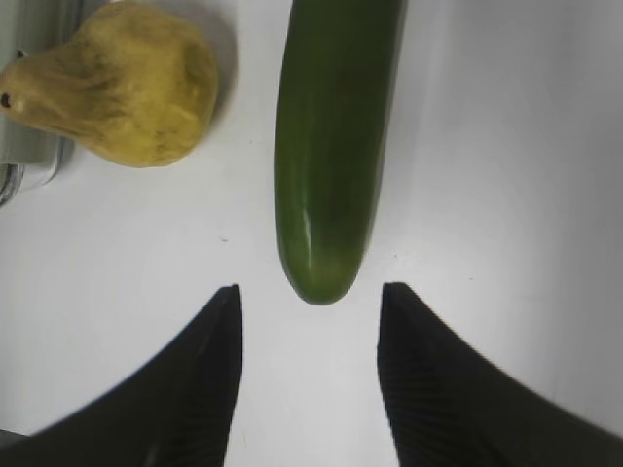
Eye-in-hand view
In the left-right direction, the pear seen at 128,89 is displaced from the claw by 7 cm left.
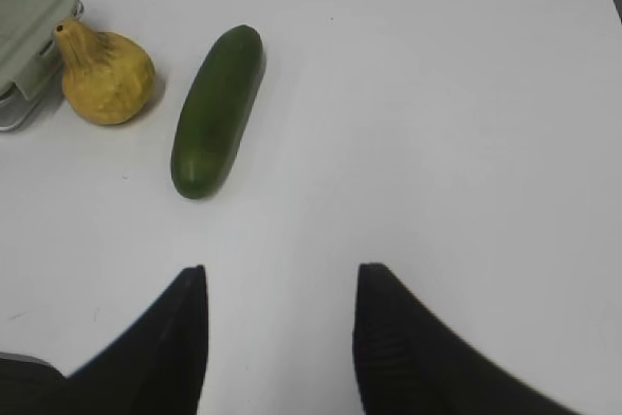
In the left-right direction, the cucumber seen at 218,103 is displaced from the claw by 4 cm left.
